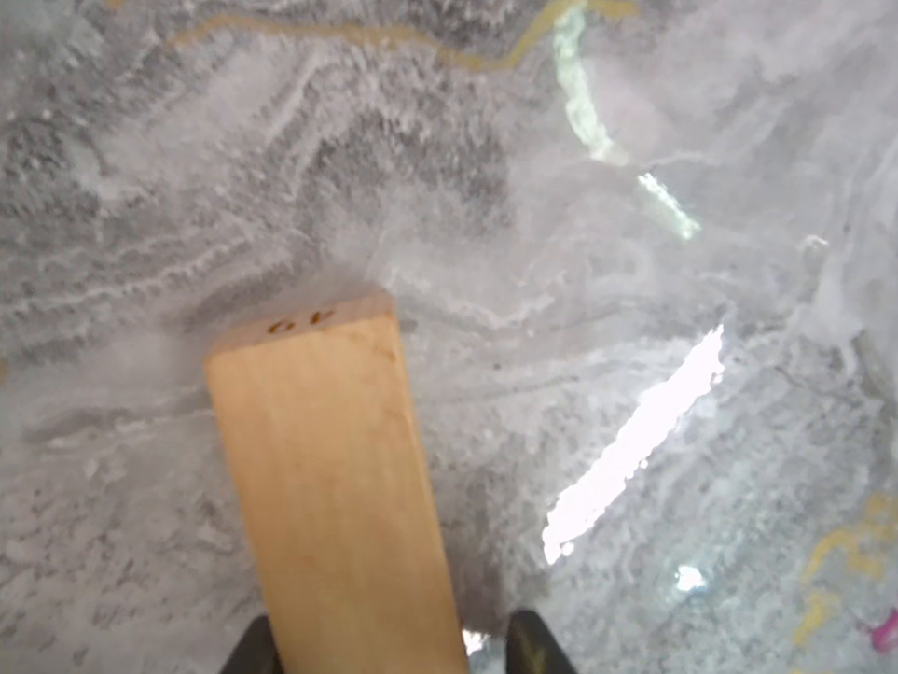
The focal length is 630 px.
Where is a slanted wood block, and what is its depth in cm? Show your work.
Position in the image: (308, 386)
Edges: (267, 606), (446, 569)
Span in the image = √((446 − 267)² + (606 − 569)²) = 183 px
Physical span ≈ 2.4 cm
Distance = focal length × physical span ÷ span in the image = 630 × 2.4 ÷ 183 = 8.3 cm
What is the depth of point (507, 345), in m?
0.093
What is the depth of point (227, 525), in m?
0.096
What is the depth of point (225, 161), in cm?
8.7
